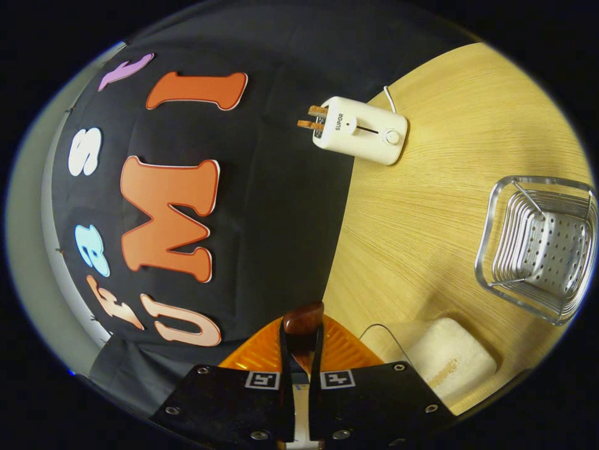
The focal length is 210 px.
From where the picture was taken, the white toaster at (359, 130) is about 29.8 centimetres away.
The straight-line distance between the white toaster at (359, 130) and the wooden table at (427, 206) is 18.3 centimetres.
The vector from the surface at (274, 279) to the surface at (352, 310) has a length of 25.5 centimetres.
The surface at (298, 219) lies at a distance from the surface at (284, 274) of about 19.7 centimetres.
